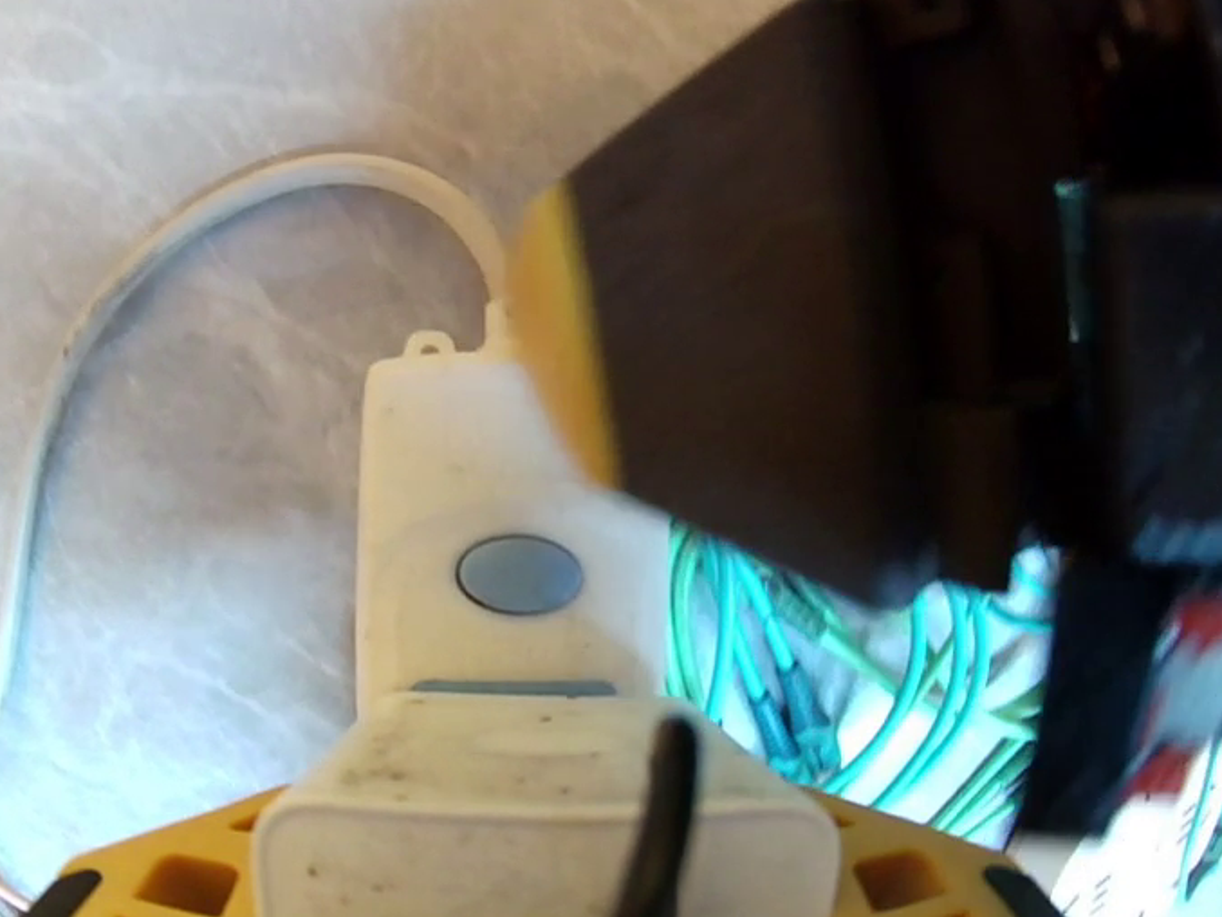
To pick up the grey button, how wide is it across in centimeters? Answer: The grey button: about 1.2cm.
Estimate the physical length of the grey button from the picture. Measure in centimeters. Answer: close to 1.9cm
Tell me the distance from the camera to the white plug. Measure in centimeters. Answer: The white plug sits about 5.9cm away.
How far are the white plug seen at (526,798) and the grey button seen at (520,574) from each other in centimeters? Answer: I get 5.2cm.
